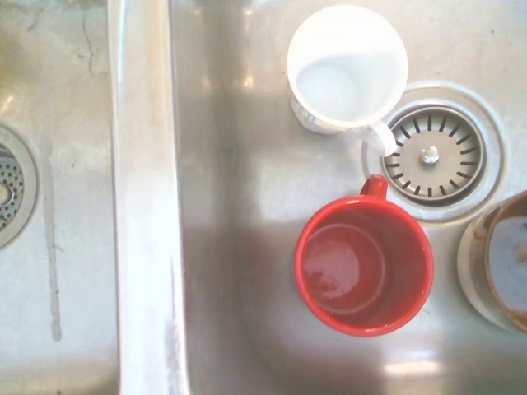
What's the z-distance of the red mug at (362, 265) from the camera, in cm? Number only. 41.8
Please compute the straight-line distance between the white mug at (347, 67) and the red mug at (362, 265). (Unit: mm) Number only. 166
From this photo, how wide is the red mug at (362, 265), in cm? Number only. 9.4
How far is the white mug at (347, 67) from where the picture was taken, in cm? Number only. 41.1
